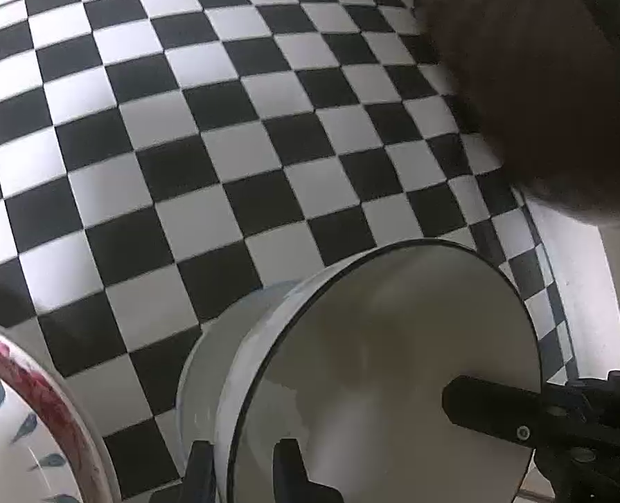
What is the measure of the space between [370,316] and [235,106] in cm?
20.3

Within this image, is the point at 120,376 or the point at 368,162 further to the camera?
the point at 368,162

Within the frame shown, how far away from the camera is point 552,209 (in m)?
0.368

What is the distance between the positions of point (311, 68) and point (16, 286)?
0.876ft

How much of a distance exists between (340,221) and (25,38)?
278 millimetres

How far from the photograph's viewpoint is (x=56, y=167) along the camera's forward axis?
230mm

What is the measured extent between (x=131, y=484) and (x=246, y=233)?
0.554ft

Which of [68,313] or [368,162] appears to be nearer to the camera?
[68,313]

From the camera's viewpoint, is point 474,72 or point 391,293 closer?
point 391,293

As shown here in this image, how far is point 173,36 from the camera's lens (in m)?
0.286

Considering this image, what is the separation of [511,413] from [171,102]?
268mm

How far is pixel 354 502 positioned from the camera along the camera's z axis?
5.38 inches

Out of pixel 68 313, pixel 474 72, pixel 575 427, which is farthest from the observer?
pixel 474 72

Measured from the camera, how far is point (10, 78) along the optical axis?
0.232 metres

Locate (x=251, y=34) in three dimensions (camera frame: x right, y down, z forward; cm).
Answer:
(-3.9, -17.9, 31.1)

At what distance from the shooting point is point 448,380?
14.6 centimetres

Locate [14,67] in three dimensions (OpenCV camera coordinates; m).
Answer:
(-0.203, -0.150, 0.235)

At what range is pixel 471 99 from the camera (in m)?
0.346

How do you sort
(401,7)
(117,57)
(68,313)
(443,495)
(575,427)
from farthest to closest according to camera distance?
(401,7) > (117,57) > (68,313) > (443,495) > (575,427)

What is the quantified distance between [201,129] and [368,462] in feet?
0.747

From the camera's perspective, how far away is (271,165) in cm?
28.4

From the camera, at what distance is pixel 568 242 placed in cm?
40.2

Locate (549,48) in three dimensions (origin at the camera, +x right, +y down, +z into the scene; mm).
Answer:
(173, -153, 243)
